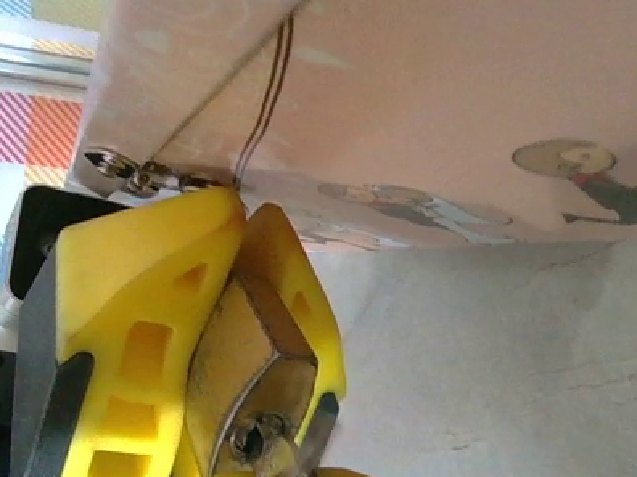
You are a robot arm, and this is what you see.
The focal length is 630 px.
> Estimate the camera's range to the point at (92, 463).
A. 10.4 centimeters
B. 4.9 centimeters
A
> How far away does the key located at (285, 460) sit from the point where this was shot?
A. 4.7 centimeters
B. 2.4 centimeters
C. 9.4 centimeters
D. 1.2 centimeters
C
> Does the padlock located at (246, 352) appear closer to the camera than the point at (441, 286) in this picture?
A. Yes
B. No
A
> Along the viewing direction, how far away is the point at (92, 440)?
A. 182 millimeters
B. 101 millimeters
B
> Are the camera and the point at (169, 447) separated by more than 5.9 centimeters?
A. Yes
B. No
A
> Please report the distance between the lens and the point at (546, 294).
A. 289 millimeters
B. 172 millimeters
B
